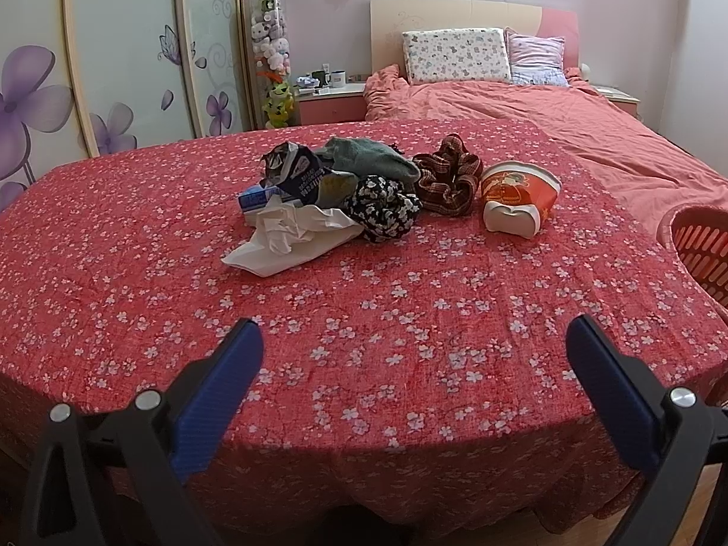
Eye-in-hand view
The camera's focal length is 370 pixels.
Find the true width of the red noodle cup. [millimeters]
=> 69
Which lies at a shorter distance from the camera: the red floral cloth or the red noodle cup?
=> red floral cloth
